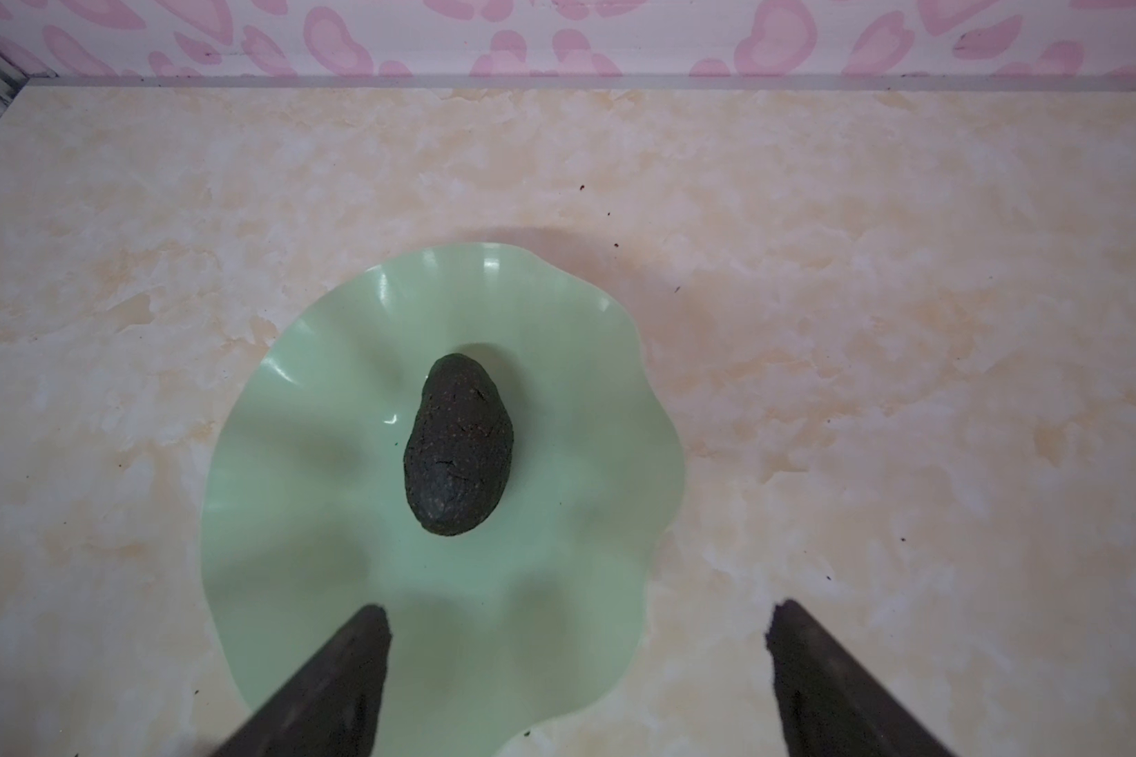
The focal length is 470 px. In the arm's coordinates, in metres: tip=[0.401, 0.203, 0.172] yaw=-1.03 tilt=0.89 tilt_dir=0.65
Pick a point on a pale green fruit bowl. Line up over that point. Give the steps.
Pale green fruit bowl: pixel (512, 603)
Spot straight below the gripper: (604, 604)
Error right in the image ~ -0.049 m
Error up in the image ~ -0.001 m
Image right, in the arm's axes = (cos(yaw), sin(yaw)) = (cos(-1.03), sin(-1.03)) = (0.515, -0.857)
Image up, in the arm's axes = (-sin(yaw), cos(yaw)) = (0.857, 0.515)
Move = error right * image right + error up * image up = -0.049 * (0.515, -0.857) + (-0.001) * (0.857, 0.515) = (-0.026, 0.041) m
Target = tip + move = (0.401, 0.203) + (-0.026, 0.041) = (0.375, 0.244) m
Distance to move = sqrt((-0.026)**2 + 0.041**2) = 0.049 m
Lined up to begin with (within 0.02 m)? 0.049 >= 0.02, so no
